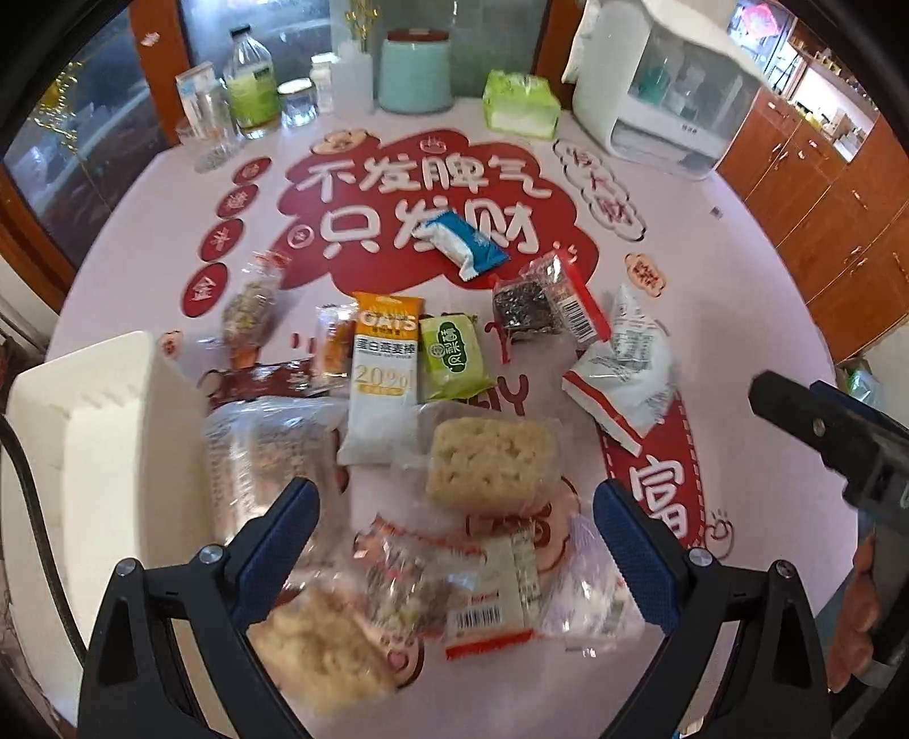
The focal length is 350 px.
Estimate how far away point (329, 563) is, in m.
0.177
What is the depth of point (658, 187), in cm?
39.5
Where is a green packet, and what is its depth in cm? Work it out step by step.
Location: (454, 355)
Edges: (421, 358), (482, 354)
Size in pixels = √((482 − 421)² + (358 − 354)²) = 61 px
Real size ≈ 4.1 cm
Distance = focal length × real size ÷ size in pixels = 350 × 4.1 ÷ 61 = 23.5 cm
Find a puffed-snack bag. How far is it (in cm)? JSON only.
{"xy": [324, 648], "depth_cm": 15.1}
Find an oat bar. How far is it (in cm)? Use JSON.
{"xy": [383, 369], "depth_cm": 22.5}
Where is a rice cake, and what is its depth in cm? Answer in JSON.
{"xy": [490, 459], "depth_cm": 19.8}
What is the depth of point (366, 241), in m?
0.290
